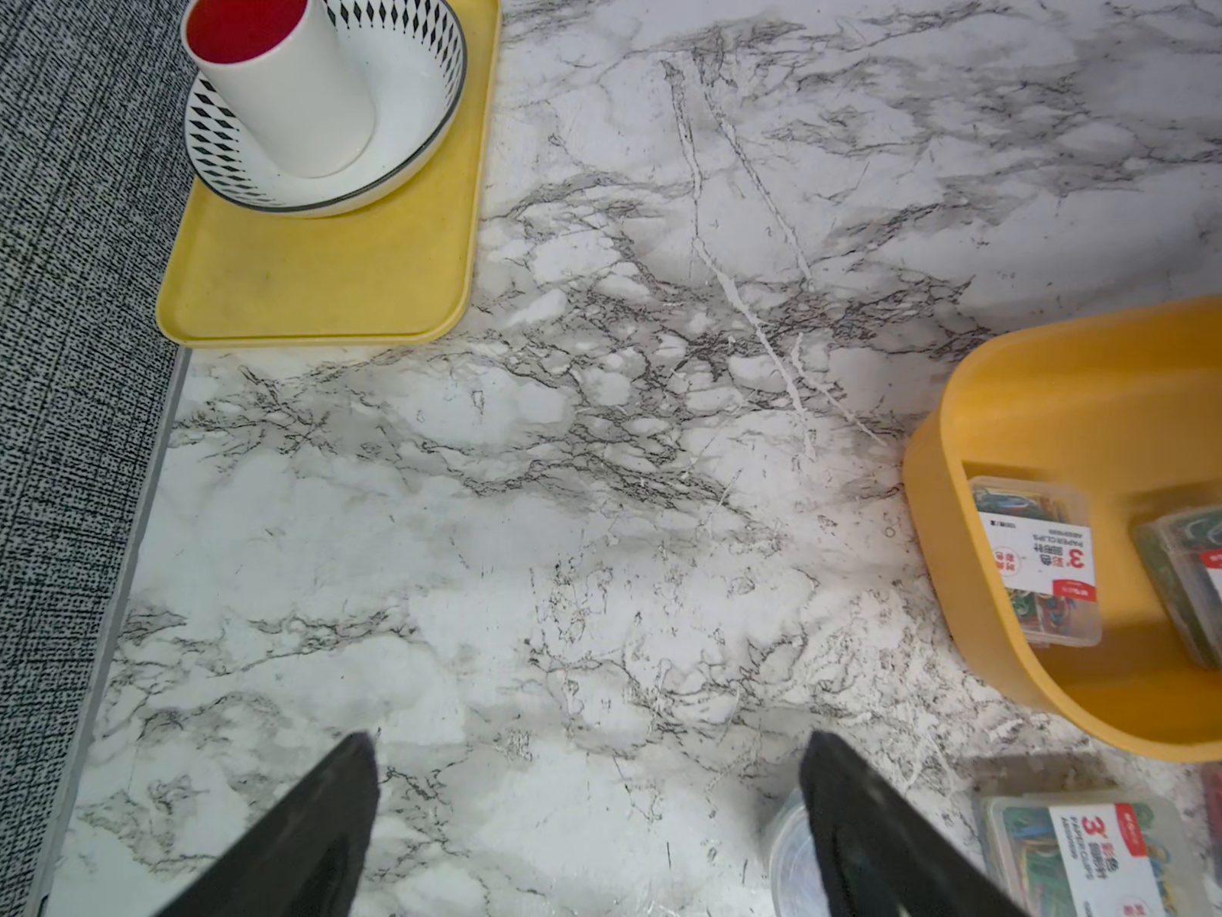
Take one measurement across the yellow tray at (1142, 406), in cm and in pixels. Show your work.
Actual size ≈ 16.7 cm
Opposite edges: (1100, 317), (1100, 739)
Size in the image = 739 − 317 = 422 px
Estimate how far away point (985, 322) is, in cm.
29.4
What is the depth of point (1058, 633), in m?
0.23
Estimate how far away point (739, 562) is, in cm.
27.2
